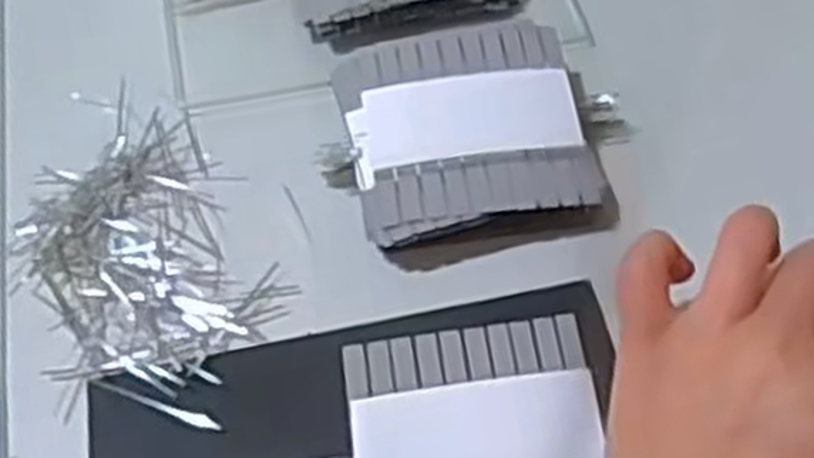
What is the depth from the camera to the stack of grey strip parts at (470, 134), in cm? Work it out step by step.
Edges: (351, 148), (584, 97)
Physical size across the view ≈ 9.0 cm
Size in pixels = √((584 − 351)² + (148 − 97)²) = 239 px
Focal length ≈ 1100 px
Distance from the camera = focal length × physical size ÷ size in pixels = 1100 × 9.0 ÷ 239 = 41.4 cm
